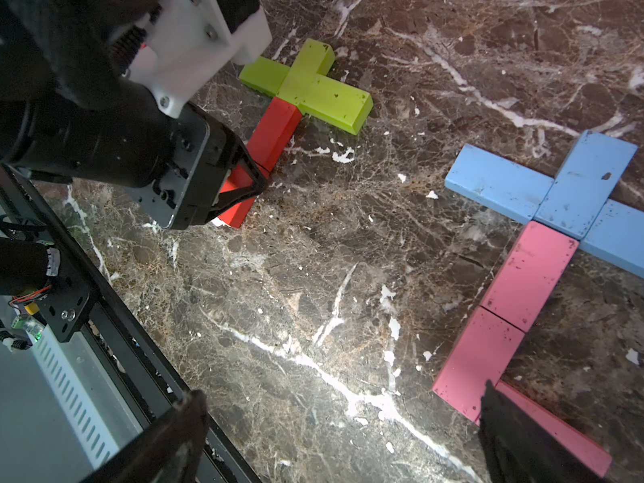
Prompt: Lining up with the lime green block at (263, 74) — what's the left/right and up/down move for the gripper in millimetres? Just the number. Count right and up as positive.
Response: -81, 112

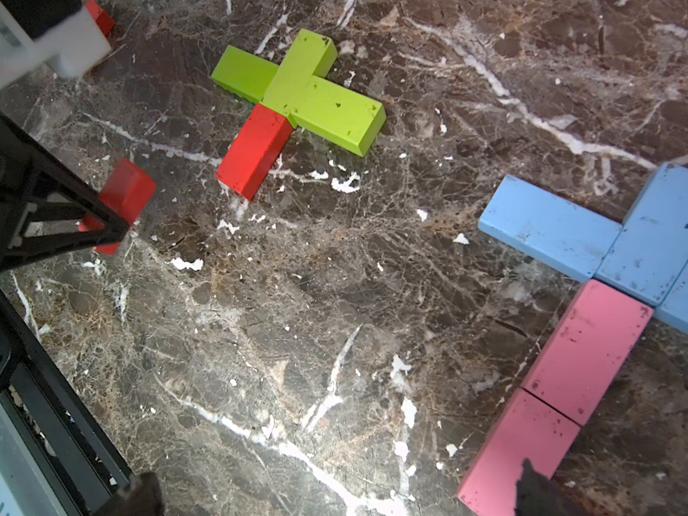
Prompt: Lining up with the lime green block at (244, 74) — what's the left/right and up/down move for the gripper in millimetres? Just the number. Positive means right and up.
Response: -72, 105

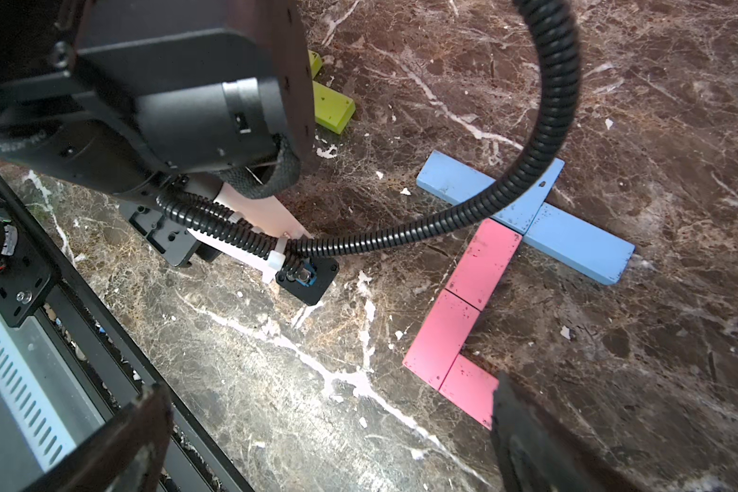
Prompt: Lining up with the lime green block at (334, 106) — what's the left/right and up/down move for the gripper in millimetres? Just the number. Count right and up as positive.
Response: 3, 39

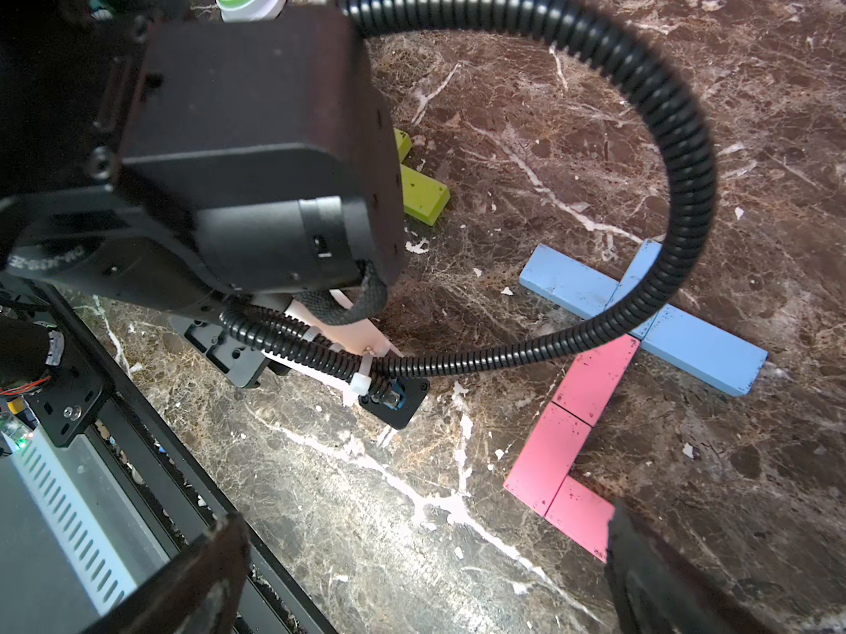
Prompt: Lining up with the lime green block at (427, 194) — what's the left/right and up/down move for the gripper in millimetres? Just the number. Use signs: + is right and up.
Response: 0, 46

